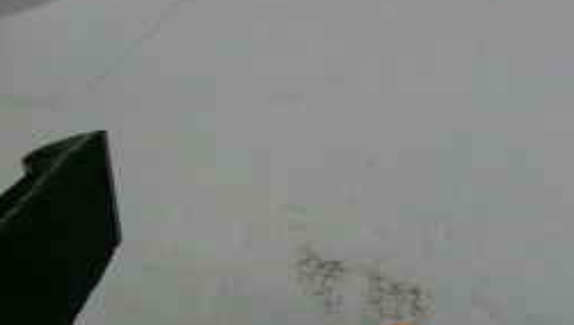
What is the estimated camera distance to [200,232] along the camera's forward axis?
0.204 meters

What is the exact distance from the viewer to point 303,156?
0.228 m

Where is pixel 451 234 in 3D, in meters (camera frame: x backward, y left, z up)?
(-0.192, -0.063, -0.027)

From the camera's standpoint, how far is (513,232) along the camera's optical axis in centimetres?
18.9

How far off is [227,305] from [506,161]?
0.429 ft

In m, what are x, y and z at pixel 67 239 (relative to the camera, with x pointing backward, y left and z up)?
(-0.076, 0.033, -0.011)

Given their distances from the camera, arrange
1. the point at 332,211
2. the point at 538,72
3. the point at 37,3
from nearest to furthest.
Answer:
the point at 332,211, the point at 538,72, the point at 37,3

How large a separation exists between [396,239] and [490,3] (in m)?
0.188

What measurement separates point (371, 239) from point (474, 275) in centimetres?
3.9

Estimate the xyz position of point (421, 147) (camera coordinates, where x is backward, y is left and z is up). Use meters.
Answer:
(-0.224, -0.061, 0.007)

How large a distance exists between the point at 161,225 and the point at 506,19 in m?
0.228

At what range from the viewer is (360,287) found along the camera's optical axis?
18.1 centimetres

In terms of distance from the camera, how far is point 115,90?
10.92 inches

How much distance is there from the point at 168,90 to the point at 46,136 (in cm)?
6.5

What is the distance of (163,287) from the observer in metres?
0.189

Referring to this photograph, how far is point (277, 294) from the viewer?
18.3cm

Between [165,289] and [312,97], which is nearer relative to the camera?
[165,289]

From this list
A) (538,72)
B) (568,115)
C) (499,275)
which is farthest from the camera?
(538,72)

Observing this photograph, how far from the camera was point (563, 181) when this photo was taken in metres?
0.203

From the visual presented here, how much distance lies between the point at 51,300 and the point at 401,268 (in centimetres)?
13.6

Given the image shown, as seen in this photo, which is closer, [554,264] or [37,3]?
[554,264]

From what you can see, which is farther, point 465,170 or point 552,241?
point 465,170

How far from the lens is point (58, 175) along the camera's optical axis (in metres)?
0.074
